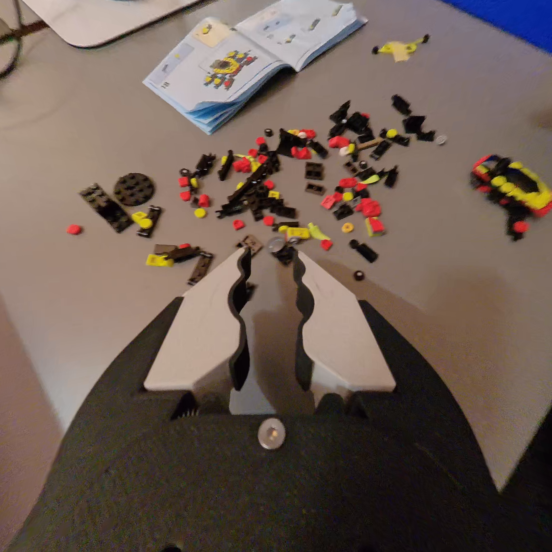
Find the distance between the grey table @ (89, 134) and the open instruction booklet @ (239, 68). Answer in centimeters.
approx. 15.5 cm
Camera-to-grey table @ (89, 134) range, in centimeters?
approx. 21.6 cm
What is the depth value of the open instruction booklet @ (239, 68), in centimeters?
approx. 22.6 cm
